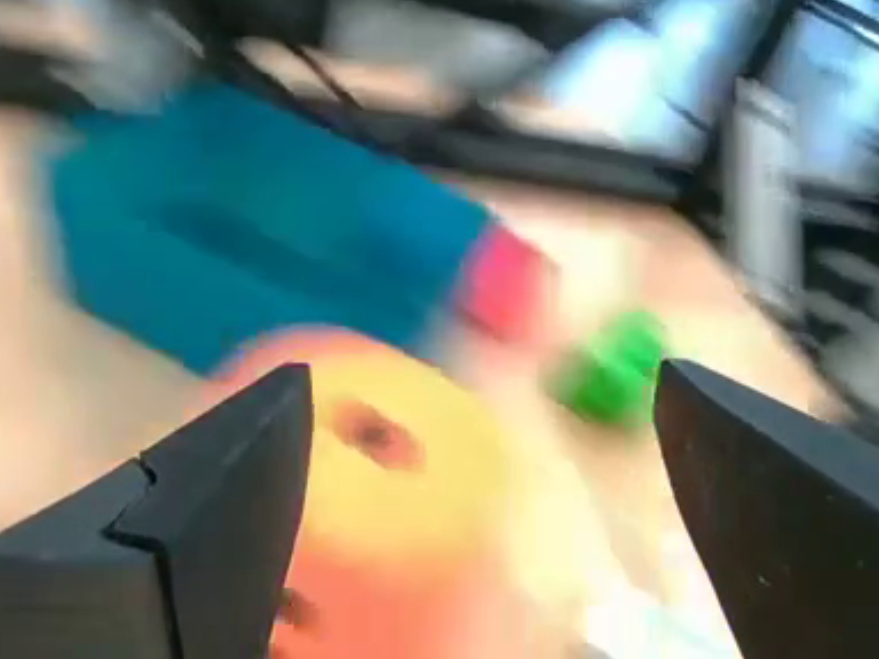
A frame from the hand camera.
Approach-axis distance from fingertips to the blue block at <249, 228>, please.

290 millimetres

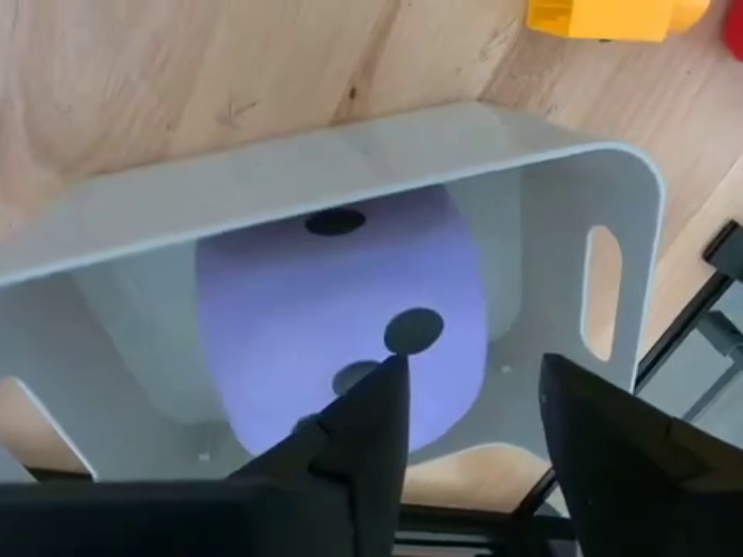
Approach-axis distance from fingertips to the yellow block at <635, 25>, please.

86 millimetres

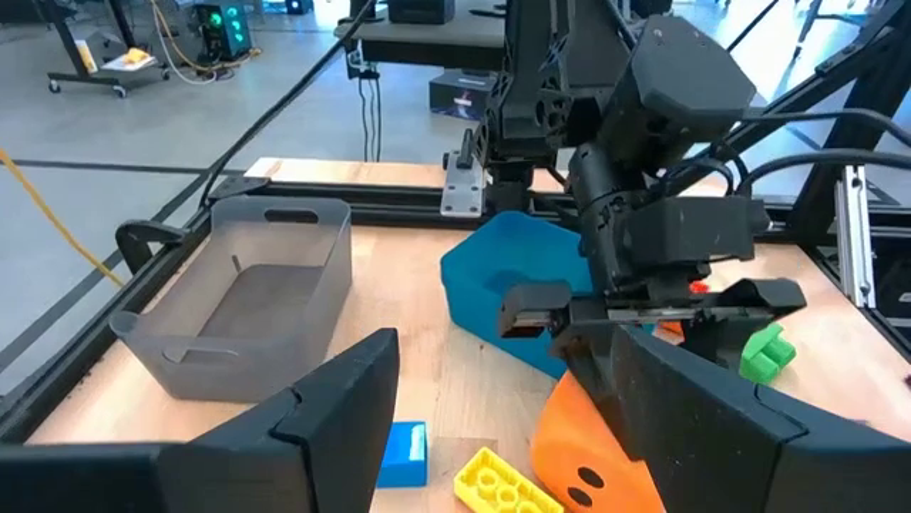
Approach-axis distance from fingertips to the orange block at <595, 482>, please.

111 millimetres

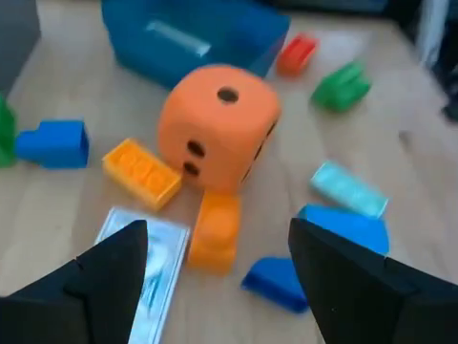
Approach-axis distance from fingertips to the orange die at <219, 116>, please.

129 millimetres

